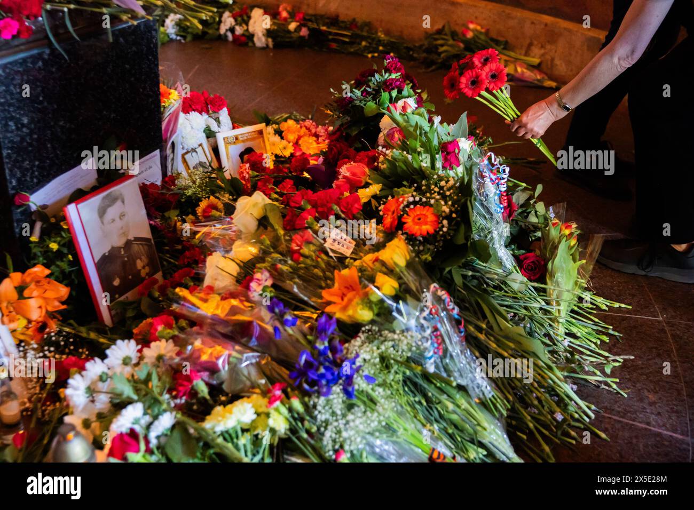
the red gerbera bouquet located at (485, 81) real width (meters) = 0.17
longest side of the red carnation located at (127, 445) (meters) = 0.08
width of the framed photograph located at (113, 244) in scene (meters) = 0.21
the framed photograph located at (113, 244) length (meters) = 0.36
